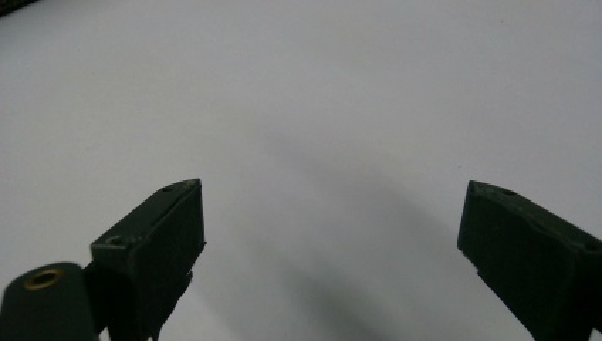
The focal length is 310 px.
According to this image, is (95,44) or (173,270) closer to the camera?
(173,270)

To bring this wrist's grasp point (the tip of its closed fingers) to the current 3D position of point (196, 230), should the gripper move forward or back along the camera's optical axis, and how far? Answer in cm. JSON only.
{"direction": "back", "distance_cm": 2.5}

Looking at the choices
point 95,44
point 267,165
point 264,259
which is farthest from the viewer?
point 95,44

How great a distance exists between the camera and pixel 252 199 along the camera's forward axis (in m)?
0.17

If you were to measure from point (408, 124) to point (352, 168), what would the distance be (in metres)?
0.05

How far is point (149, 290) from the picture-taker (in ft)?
0.21

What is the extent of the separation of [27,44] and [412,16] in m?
0.32

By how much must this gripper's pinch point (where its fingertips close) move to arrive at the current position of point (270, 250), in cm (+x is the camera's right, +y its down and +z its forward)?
(-2.4, 3.4, 4.2)

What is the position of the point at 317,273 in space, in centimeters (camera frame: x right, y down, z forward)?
(0.8, 4.9, 14.8)

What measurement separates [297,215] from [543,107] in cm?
17.6

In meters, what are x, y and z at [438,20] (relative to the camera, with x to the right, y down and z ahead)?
(0.114, -0.124, 0.255)

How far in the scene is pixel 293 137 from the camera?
0.631 ft

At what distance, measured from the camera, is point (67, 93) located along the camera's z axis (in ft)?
0.73

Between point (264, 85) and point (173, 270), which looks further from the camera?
point (264, 85)

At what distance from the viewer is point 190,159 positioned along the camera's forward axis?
18.6 centimetres

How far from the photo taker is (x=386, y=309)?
5.45 inches

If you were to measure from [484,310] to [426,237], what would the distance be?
39 mm

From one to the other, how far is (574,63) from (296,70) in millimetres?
201

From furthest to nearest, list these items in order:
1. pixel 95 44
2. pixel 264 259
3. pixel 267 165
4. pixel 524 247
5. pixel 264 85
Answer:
pixel 95 44 > pixel 264 85 > pixel 267 165 > pixel 264 259 > pixel 524 247

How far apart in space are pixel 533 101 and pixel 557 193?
71 mm

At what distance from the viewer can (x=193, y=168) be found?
182mm

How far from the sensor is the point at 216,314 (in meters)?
0.14

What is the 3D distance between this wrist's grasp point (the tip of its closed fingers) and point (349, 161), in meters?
0.07

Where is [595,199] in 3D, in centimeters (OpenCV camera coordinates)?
(15.7, 1.6, 16.4)

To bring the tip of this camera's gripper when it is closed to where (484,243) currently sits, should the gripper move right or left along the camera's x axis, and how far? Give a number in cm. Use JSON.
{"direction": "right", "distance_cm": 4.2}

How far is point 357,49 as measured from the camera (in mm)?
237
